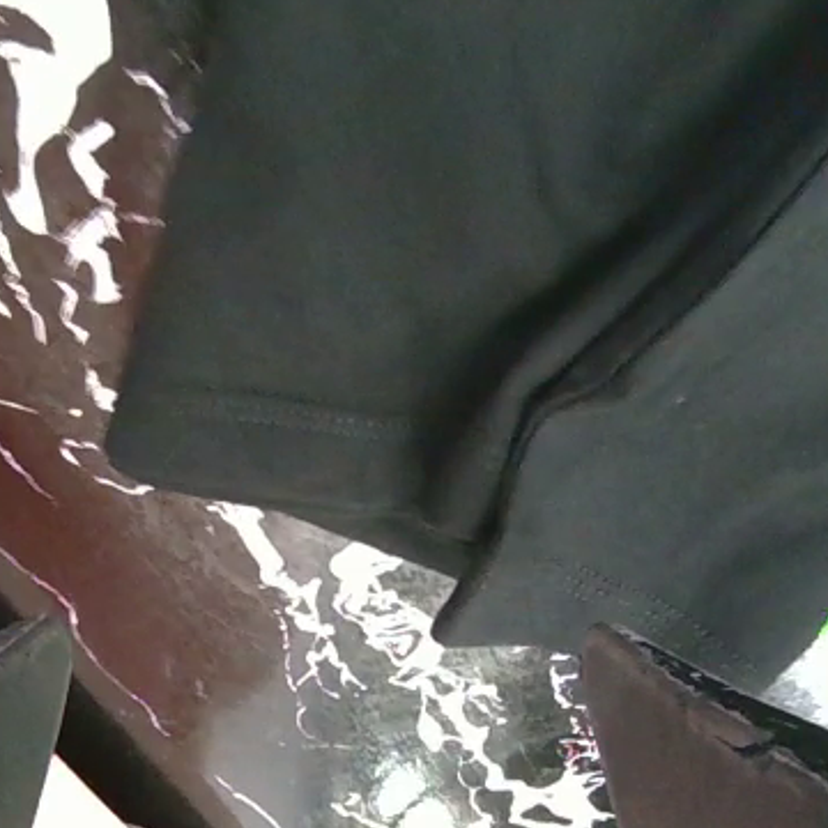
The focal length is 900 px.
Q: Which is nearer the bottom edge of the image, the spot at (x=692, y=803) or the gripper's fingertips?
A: The spot at (x=692, y=803).
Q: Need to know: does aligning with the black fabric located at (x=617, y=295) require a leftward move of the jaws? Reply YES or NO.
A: NO.
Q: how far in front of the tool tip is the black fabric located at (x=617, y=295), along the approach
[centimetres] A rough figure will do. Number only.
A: 6
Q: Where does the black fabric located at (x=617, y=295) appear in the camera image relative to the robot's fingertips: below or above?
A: Above.
